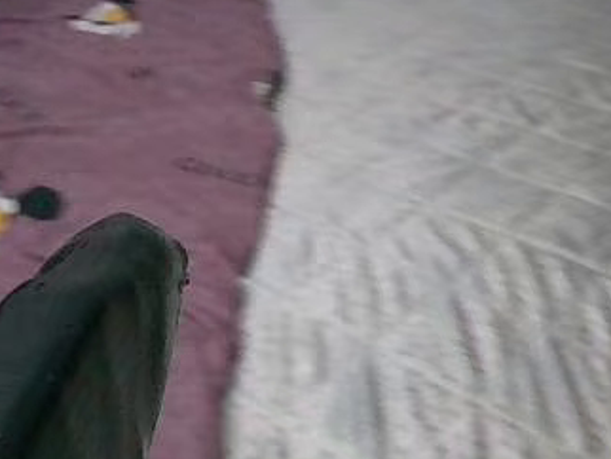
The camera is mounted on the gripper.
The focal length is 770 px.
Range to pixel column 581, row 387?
Roughly 552 millimetres.

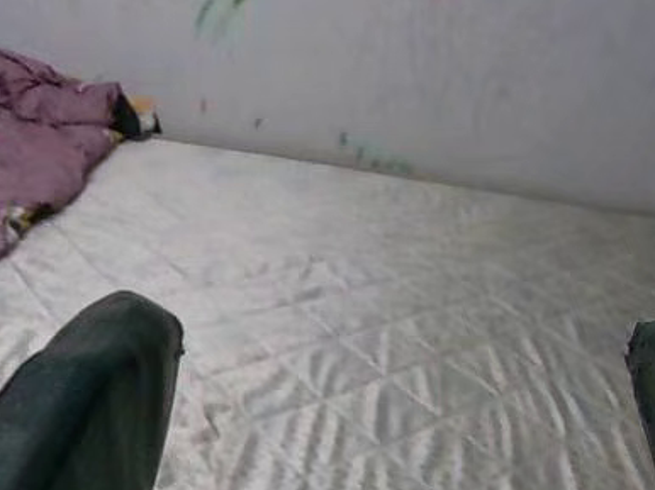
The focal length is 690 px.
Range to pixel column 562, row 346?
Roughly 930 millimetres.

